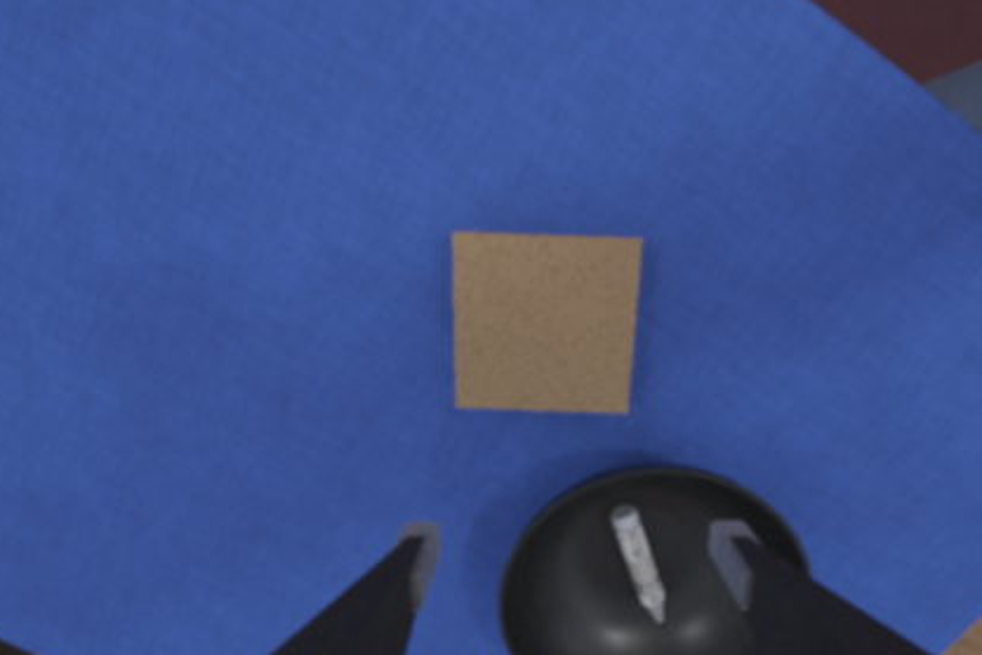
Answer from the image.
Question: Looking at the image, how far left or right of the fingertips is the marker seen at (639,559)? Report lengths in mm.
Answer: 51 mm right

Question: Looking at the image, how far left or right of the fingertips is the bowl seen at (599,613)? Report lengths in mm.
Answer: 29 mm right

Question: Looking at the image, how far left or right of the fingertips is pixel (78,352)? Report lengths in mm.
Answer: 294 mm left

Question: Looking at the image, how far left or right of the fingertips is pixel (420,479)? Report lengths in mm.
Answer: 90 mm left

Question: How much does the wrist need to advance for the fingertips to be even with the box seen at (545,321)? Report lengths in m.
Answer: ~0.134 m

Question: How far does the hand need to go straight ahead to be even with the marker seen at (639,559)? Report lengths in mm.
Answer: ~144 mm

